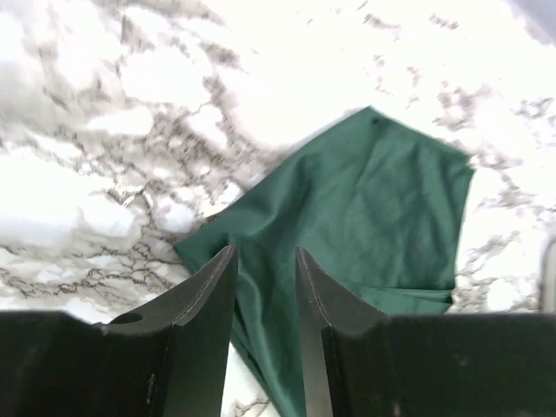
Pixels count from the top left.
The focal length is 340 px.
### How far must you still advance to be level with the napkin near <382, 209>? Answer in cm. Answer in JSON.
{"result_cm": 13.5}

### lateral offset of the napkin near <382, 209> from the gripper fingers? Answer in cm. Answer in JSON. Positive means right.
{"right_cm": 10.7}

